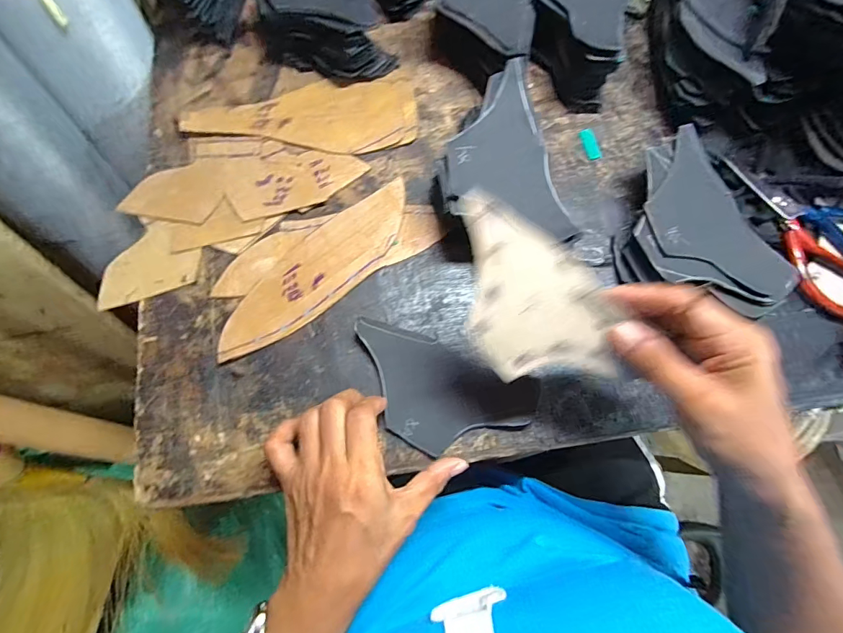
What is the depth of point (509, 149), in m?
0.304
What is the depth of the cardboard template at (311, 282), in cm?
35.6
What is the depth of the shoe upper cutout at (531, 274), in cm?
24.8
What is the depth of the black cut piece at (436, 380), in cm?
32.4
